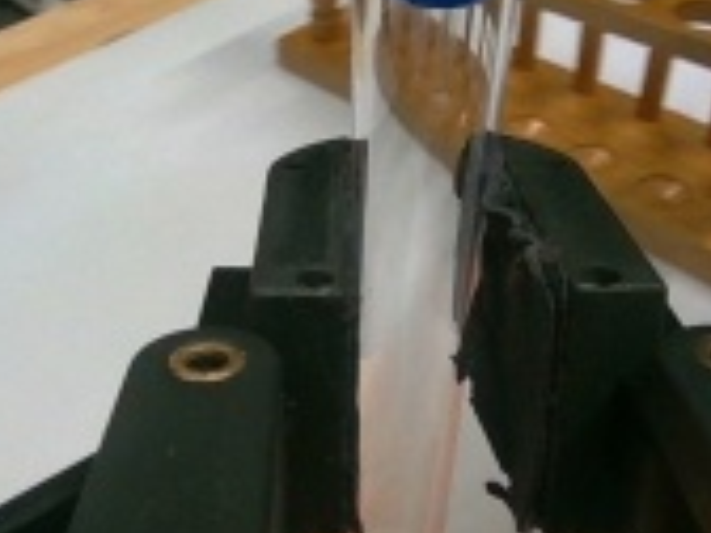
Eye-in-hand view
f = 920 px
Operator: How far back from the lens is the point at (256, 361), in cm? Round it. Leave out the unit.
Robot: 7
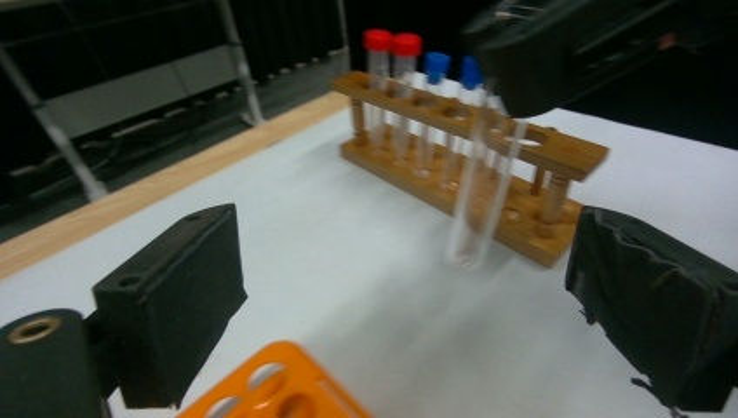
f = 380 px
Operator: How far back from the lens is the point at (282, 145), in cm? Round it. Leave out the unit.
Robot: 45
